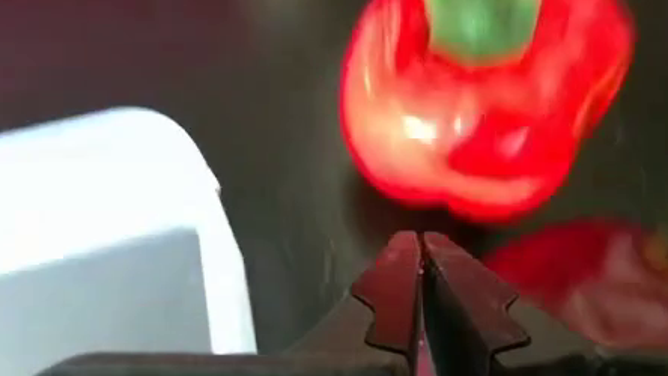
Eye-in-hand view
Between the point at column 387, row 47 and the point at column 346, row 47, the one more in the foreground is the point at column 387, row 47.
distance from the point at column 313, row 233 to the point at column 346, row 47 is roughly 8 cm
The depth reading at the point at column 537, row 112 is 10 cm.
